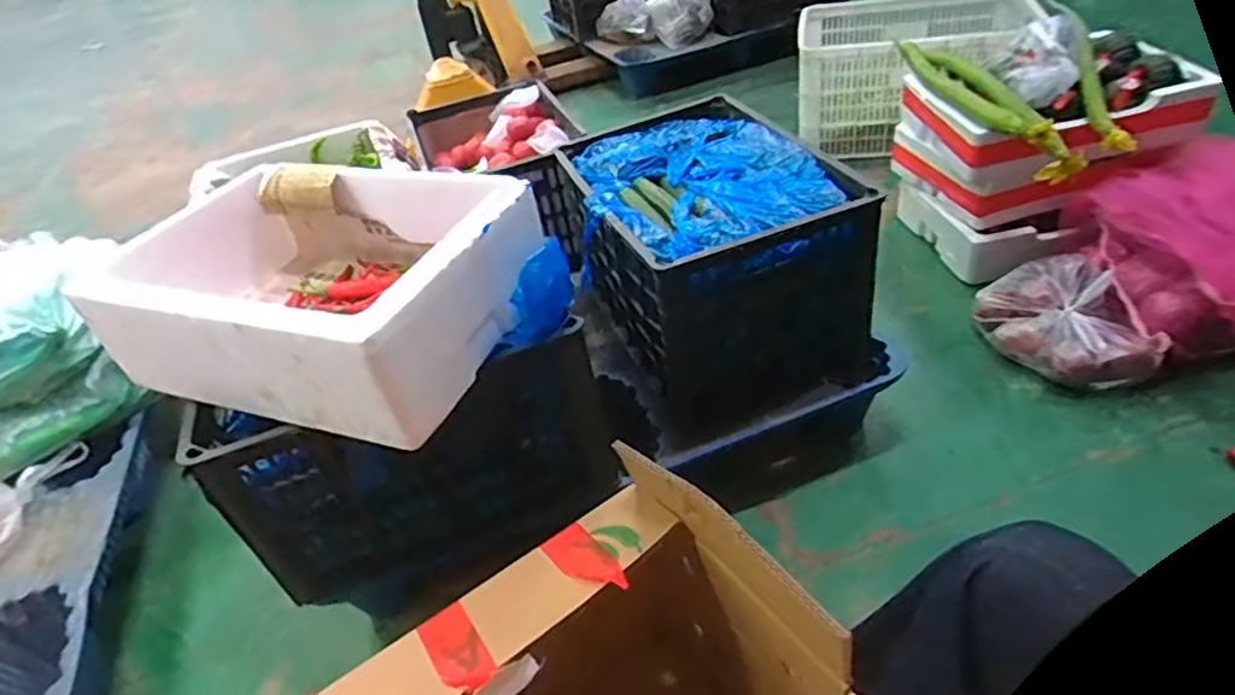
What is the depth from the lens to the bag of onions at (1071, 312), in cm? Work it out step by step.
Edges: (983, 337), (1168, 337)
Physical size parallel to the image plane ≈ 33.1 cm
Apparent size = 1168 − 983 = 185 px
Focal length ≈ 690 px
Distance from the camera = focal length × physical size / apparent size = 690 × 33.1 / 185 = 123.5 cm
